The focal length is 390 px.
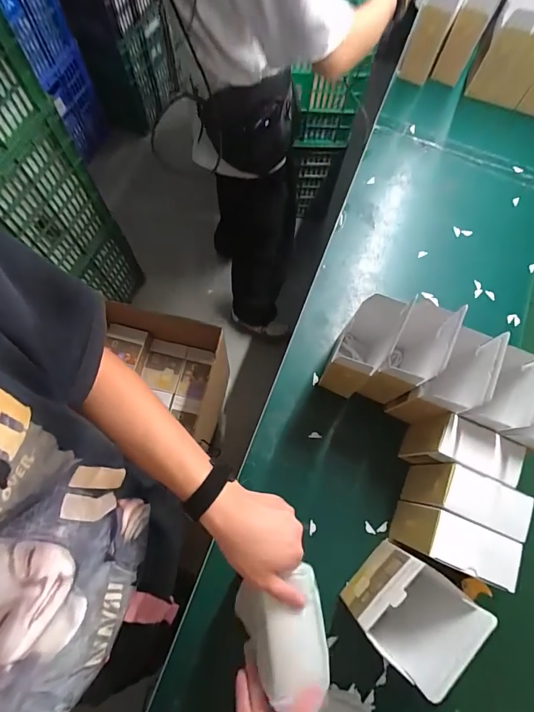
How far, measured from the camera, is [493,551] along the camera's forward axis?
1.756ft

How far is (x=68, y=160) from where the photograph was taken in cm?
94.0

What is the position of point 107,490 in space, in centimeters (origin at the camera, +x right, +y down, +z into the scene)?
(-15.9, 13.4, 38.6)

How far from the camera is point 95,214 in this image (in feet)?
3.66

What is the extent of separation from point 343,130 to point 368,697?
142.6 cm

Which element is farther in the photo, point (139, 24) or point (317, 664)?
point (139, 24)

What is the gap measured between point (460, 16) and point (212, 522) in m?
1.09

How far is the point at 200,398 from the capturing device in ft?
3.87

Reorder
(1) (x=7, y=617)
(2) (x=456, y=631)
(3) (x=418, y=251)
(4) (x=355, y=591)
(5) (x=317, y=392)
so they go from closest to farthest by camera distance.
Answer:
(1) (x=7, y=617) < (2) (x=456, y=631) < (4) (x=355, y=591) < (5) (x=317, y=392) < (3) (x=418, y=251)

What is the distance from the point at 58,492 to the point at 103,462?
5.7 centimetres

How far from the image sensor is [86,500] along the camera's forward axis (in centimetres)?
35.9

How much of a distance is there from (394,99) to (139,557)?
1.13 metres

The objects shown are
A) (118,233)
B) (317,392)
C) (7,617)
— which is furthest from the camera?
(118,233)

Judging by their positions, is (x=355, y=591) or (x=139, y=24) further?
(x=139, y=24)

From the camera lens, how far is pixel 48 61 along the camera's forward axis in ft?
4.28

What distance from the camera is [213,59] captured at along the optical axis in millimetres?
738

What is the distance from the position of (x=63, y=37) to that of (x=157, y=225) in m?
0.66

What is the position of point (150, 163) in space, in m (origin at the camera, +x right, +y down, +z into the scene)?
(-0.459, -0.761, 1.530)

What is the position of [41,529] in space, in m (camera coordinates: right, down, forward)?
(-0.175, 0.135, 0.301)

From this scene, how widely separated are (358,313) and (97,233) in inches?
36.84

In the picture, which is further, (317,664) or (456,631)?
(456,631)

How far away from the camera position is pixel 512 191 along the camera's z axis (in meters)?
0.90

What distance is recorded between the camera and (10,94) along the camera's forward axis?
0.74m
